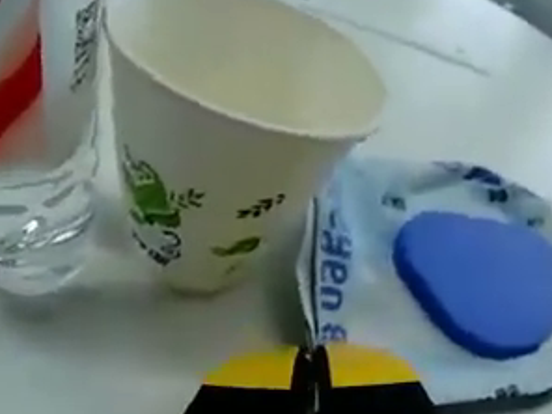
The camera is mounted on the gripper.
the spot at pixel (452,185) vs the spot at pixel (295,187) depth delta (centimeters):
10.9
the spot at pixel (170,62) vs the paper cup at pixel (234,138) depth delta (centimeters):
3.7
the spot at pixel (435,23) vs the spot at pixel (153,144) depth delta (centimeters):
36.2
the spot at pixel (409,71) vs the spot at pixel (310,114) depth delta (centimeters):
18.9
